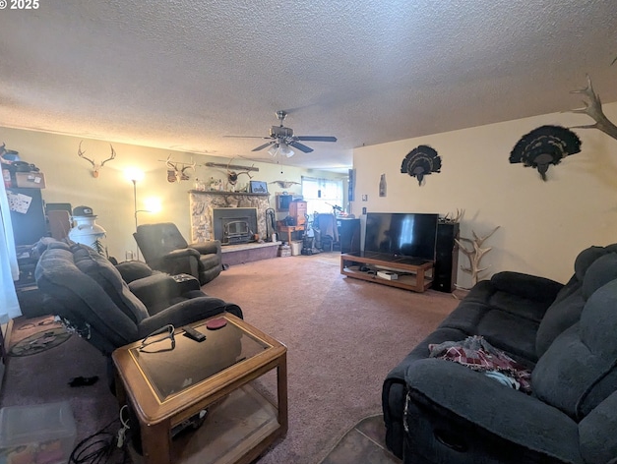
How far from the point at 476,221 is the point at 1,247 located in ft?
16.6

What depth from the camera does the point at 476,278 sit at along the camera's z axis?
3.53m

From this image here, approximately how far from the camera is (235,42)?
5.55 ft

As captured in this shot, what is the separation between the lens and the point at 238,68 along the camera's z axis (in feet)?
6.58

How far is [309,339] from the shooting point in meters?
2.47

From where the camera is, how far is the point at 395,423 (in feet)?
4.26

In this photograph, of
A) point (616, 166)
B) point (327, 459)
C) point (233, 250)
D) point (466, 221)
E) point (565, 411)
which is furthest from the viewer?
point (233, 250)

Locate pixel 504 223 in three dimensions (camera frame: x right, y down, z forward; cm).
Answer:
(257, -11, 344)

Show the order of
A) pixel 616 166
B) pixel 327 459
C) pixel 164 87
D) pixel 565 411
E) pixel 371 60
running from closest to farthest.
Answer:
pixel 565 411
pixel 327 459
pixel 371 60
pixel 164 87
pixel 616 166

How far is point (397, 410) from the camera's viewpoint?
4.16ft

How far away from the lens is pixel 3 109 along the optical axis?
9.22 ft

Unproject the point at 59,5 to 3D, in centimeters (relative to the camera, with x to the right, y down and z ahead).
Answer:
(-129, -117, 136)

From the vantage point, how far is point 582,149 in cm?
291

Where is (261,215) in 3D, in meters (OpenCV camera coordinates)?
(-1.14, -0.39, 6.31)

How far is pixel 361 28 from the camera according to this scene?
155 cm

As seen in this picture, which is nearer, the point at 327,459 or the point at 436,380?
the point at 436,380

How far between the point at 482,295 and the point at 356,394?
1.42 metres

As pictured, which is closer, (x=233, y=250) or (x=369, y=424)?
(x=369, y=424)

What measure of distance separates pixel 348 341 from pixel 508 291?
1.50m

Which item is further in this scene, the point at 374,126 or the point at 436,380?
the point at 374,126

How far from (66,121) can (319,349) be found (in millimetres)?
4001

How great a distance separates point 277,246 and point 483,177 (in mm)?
4261

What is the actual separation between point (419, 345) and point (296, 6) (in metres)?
2.03
